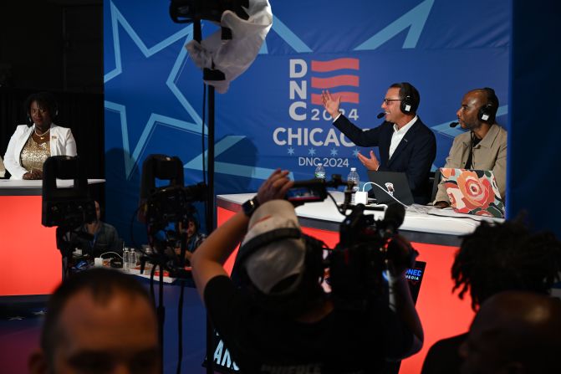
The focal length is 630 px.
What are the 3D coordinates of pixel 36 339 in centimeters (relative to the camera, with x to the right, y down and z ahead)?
(-156, 97, 402)

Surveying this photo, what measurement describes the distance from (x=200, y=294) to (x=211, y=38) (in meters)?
1.07

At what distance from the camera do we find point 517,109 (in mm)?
2041

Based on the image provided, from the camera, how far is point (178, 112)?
636cm

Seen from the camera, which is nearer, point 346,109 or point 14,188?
point 14,188

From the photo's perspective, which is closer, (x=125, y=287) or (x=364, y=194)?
(x=125, y=287)

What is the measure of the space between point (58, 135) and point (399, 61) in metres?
2.98

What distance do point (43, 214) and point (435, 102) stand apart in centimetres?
355

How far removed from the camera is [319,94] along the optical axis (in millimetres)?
5785

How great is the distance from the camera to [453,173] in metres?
3.20

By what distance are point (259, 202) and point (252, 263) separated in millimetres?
226

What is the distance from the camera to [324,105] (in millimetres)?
5480

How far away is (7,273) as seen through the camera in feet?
14.9

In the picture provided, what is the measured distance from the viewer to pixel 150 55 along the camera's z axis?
6434 mm

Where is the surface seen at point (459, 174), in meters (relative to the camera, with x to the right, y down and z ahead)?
(0.91, -0.06, 3.18)

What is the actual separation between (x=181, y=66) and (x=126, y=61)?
69 centimetres

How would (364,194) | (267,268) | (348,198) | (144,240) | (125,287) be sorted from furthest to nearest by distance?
(144,240) → (364,194) → (348,198) → (267,268) → (125,287)

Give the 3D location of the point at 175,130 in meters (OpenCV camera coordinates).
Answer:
(-1.07, -0.57, 6.39)

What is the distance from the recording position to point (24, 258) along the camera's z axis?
180 inches

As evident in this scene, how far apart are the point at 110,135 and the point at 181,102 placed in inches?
37.2

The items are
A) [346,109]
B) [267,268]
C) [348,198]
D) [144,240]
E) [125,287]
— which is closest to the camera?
[125,287]

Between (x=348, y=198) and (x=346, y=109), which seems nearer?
(x=348, y=198)

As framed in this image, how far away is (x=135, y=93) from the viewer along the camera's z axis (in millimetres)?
6531
